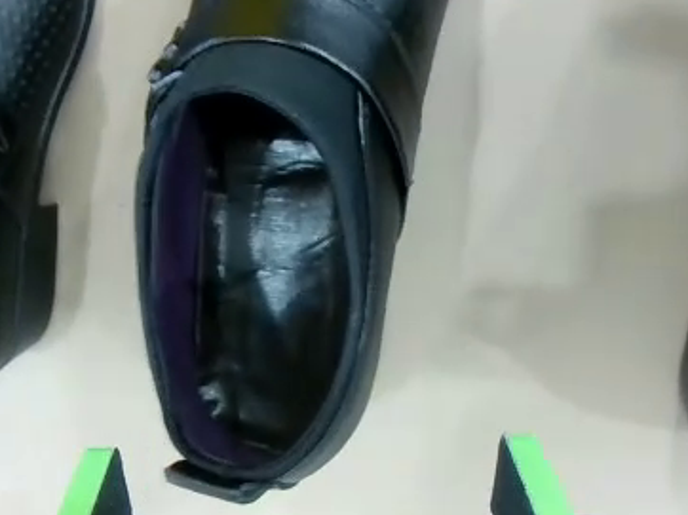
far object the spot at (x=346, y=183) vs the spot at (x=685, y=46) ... The spot at (x=685, y=46)
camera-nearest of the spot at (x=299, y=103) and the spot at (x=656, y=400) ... The spot at (x=299, y=103)
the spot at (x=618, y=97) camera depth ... 22.4 centimetres
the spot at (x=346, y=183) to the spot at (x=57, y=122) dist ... 17.4 centimetres
